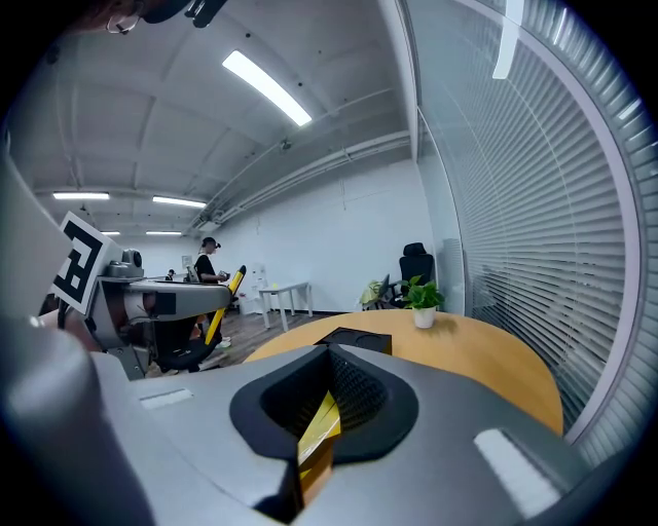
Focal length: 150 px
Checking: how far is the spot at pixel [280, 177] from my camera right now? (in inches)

129 in from the camera.

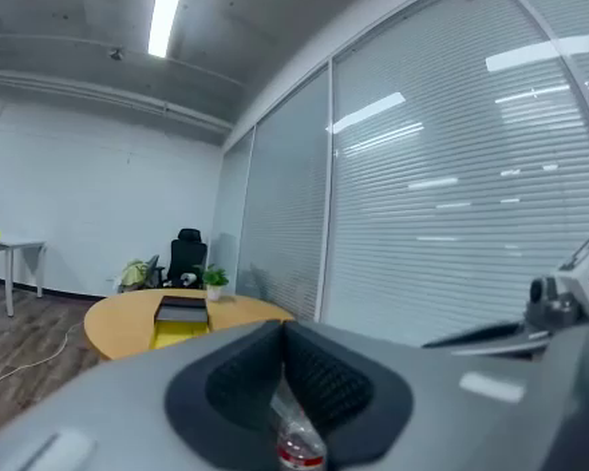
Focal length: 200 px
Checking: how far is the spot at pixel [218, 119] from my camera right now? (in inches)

98 in from the camera.

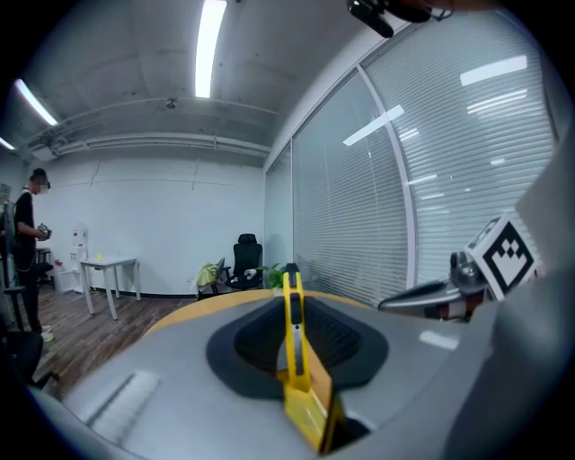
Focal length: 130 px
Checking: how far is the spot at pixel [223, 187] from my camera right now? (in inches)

95 in from the camera.

